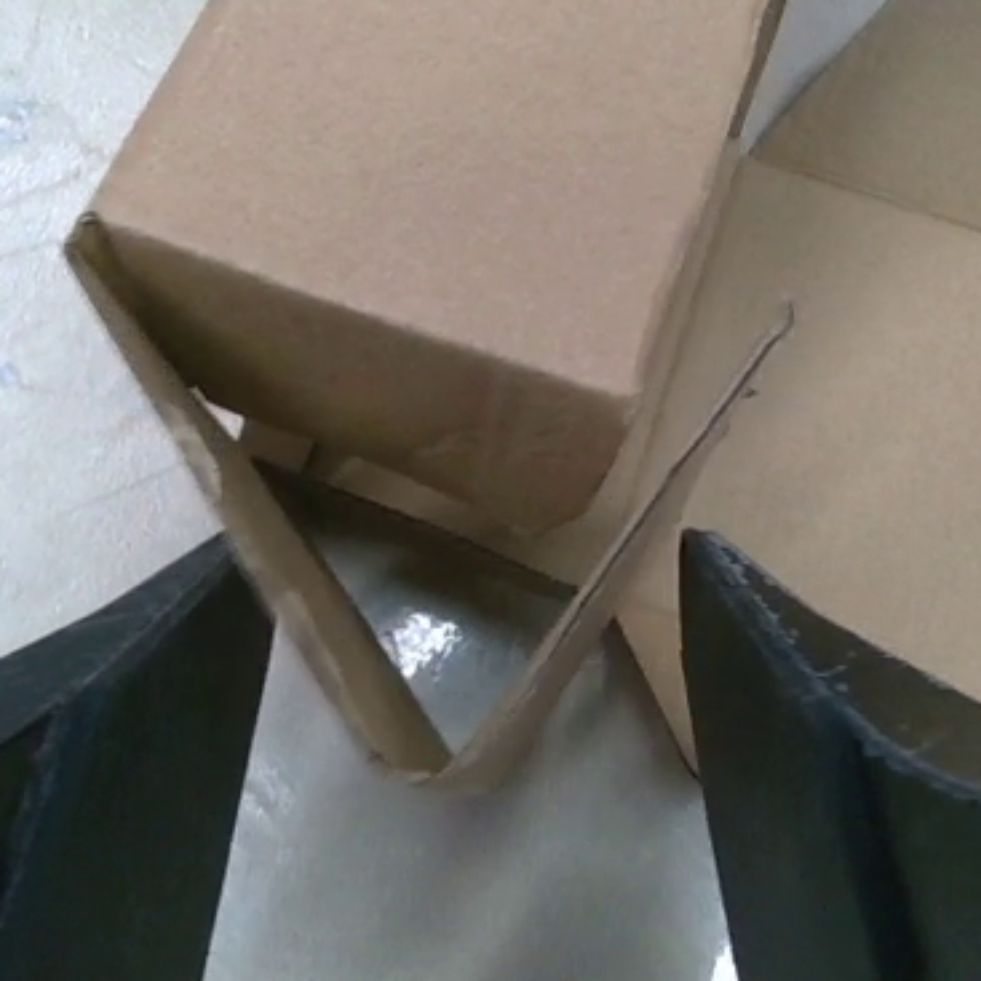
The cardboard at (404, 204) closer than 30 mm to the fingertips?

No

